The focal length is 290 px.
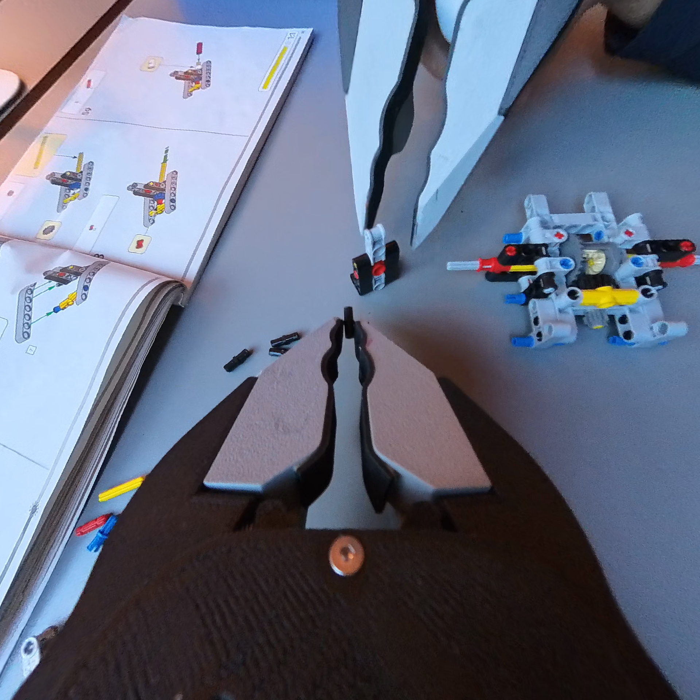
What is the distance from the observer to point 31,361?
159 mm

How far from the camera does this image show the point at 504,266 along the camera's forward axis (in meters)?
0.152

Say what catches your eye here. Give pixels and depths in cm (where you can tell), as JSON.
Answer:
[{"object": "short black pin", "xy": [347, 320]}, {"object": "larger grey brick model", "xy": [591, 272], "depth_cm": 15.3}, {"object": "open instruction booklet", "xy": [113, 189], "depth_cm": 21.6}]

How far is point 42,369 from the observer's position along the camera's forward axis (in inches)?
6.17

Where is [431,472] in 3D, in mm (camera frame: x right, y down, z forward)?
(18, 28, 67)

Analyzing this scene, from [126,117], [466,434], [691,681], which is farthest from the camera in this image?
[126,117]

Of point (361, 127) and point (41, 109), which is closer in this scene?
point (361, 127)

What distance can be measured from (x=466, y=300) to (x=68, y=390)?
217mm

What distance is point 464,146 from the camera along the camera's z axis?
127 mm

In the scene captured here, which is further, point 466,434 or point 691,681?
point 691,681

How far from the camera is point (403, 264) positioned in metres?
0.178

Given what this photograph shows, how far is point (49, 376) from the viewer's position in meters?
0.155

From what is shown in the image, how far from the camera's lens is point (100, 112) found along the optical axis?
0.811 feet

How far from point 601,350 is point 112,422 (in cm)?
25.9

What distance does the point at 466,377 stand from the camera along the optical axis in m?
0.154

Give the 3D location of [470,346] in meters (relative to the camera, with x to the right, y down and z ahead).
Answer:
(0.065, -0.002, 0.159)

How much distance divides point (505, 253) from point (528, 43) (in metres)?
0.075

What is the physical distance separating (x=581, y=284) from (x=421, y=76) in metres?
0.208
